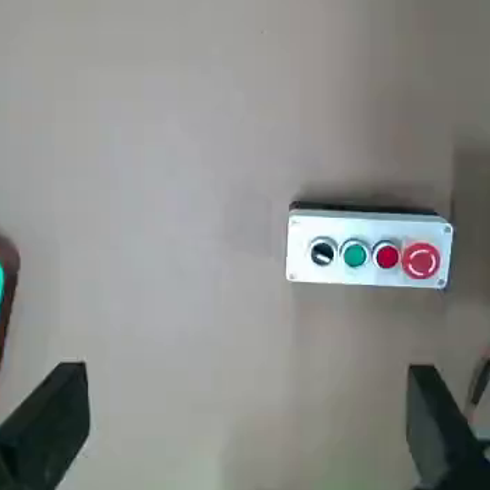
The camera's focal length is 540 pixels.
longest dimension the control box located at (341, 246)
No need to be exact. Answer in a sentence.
At full length, the control box located at (341, 246) measures close to 17 centimeters.
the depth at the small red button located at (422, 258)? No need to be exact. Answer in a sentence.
As far as I can tell, the small red button located at (422, 258) is 55 centimeters from the camera.
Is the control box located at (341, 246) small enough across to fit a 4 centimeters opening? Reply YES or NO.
NO
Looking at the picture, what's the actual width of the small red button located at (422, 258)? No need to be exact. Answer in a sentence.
The width of the small red button located at (422, 258) is 4 centimeters.
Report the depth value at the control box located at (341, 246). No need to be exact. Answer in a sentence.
Along the camera's viewing axis, the control box located at (341, 246) is 56 centimeters out.
